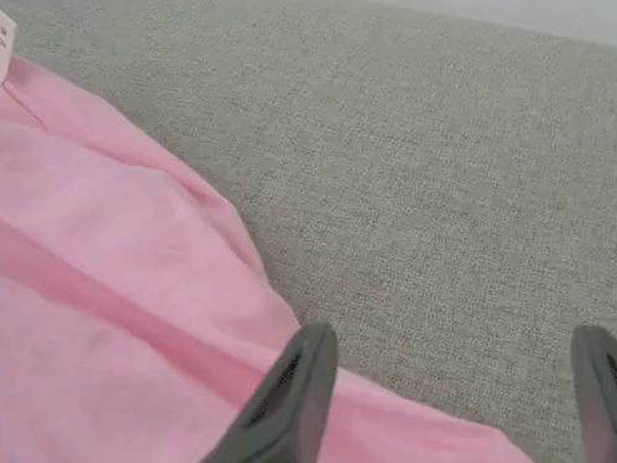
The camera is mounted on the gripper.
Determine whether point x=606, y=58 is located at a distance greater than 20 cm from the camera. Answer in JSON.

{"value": true}

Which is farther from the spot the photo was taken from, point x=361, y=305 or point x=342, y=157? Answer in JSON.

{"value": "point x=342, y=157"}

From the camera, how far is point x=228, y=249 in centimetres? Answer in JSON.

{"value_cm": 19.7}

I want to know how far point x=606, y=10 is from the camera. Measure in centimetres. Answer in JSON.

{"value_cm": 43.5}

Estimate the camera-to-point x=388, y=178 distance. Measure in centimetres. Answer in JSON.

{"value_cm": 25.4}

